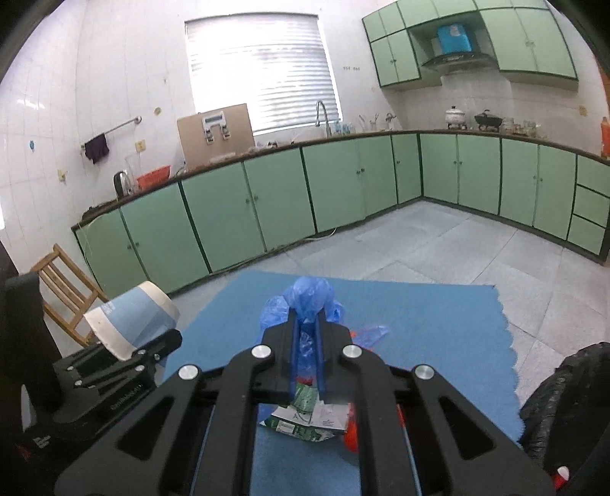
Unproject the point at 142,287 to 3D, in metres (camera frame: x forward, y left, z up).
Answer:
(0.169, 0.146, -0.033)

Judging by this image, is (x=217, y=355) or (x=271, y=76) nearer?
(x=217, y=355)

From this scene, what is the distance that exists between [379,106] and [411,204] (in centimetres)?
119.9

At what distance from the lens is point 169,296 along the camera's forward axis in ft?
4.827

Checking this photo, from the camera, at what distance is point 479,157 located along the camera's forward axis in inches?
57.67

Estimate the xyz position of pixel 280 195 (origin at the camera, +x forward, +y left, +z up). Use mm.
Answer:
(1586, 183, 380)

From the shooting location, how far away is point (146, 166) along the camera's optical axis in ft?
4.873

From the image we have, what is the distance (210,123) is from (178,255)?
946 millimetres

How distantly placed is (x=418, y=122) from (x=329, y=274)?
2.309 meters

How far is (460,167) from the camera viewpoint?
5.537 ft

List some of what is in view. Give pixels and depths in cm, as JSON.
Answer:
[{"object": "blue mat", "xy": [438, 328], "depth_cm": 29.9}, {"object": "green-and-white carton", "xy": [305, 417], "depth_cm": 21.8}]

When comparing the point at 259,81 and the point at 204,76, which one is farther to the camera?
the point at 259,81

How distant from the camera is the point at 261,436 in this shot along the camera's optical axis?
20.7cm

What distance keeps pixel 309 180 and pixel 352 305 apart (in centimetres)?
138.6

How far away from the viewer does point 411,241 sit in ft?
5.050

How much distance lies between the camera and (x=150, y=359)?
128 mm

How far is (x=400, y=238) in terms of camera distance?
1623mm

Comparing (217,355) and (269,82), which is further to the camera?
(269,82)
